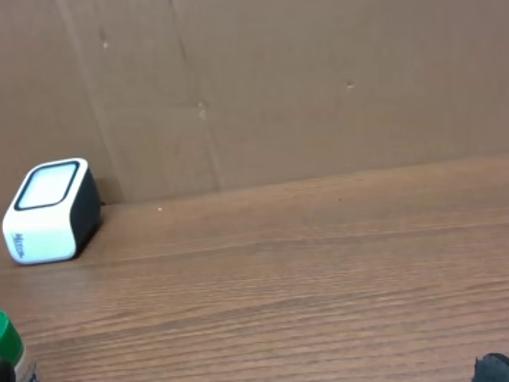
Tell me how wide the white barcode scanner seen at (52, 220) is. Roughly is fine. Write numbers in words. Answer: one hundred nineteen millimetres
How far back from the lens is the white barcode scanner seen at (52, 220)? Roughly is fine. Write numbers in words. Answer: five hundred forty-three millimetres
